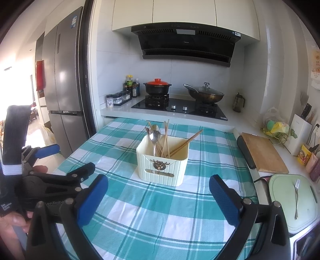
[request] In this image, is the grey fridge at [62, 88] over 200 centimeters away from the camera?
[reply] no
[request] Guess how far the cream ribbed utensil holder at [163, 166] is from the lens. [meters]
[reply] 0.361 meters
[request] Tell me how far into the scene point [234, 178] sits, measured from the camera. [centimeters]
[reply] 41.1 centimeters
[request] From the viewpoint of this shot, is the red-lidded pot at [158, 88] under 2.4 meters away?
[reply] yes
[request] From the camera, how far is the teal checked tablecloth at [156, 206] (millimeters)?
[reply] 335 millimeters
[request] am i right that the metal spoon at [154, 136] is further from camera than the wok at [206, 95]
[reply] no
